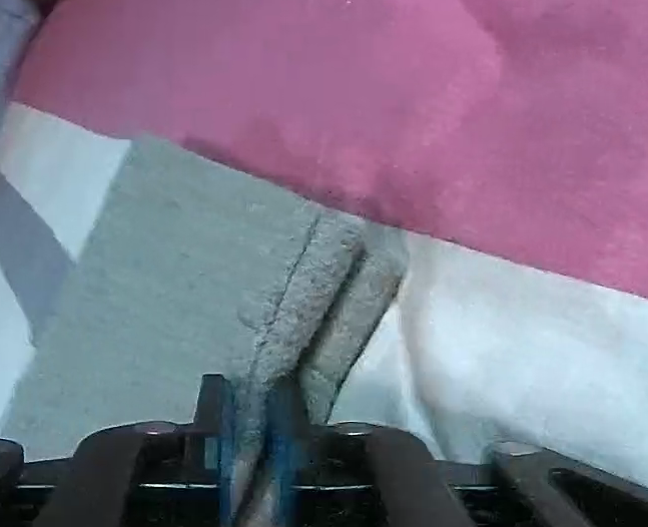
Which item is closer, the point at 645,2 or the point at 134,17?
the point at 645,2

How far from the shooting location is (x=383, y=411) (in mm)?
160

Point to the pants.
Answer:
(174, 265)

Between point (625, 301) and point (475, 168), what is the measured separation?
0.057 m

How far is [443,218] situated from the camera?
0.169 metres

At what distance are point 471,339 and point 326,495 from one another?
0.219 feet

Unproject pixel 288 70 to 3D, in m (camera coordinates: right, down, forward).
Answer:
(-0.012, -0.070, 0.263)

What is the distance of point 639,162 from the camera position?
0.424 feet

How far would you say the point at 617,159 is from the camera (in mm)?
134

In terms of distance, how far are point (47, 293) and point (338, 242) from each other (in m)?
0.276

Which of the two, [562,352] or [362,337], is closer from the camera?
[562,352]

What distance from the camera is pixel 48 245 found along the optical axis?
0.420 metres

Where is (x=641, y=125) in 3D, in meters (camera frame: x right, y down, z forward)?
(0.061, -0.025, 0.132)

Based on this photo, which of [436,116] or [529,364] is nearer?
[529,364]

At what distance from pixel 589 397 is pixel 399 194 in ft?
0.269

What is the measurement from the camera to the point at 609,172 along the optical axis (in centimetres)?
13.5

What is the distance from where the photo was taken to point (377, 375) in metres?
0.159

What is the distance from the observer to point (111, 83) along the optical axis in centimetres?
45.0
